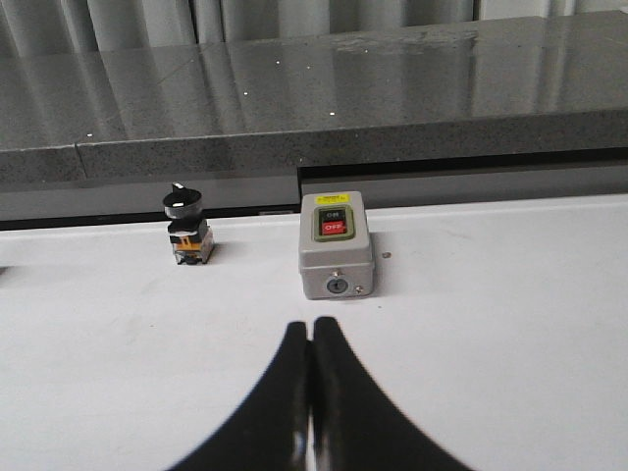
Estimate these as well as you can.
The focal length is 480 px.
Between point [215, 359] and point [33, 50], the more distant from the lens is point [33, 50].
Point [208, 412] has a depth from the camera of 31 cm.
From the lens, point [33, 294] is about 44 cm away.
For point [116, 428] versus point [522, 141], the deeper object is point [522, 141].
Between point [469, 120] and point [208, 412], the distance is 35 cm.
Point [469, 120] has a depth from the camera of 47 cm.
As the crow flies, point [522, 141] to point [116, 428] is 42 cm.
